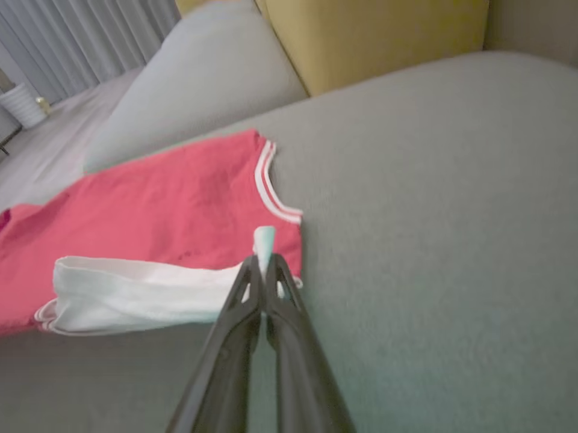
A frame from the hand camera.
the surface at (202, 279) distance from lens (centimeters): 13.8
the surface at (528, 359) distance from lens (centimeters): 16.6
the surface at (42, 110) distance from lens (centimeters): 289.2
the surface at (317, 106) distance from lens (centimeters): 43.4
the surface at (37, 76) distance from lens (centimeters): 327.6
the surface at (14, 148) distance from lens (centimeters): 245.7
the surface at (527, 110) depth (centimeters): 30.9
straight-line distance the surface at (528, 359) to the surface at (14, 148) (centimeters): 354.6
